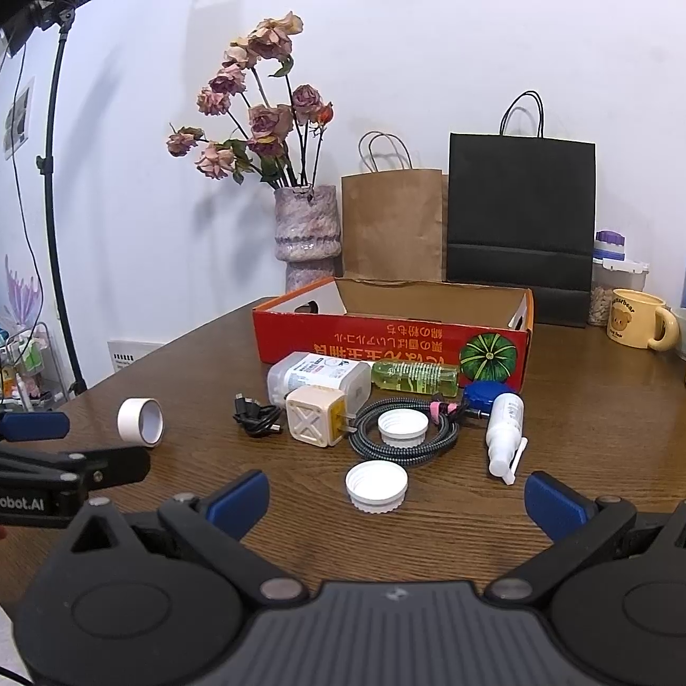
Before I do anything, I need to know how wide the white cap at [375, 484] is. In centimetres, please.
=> 4.0 centimetres
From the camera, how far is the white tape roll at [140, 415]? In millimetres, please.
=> 293 millimetres
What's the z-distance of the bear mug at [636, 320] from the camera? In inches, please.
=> 20.8 inches
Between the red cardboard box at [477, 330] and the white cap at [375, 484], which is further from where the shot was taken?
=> the red cardboard box
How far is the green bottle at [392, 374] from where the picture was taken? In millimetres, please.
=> 399 millimetres
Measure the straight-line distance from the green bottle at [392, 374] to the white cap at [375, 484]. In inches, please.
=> 6.5 inches
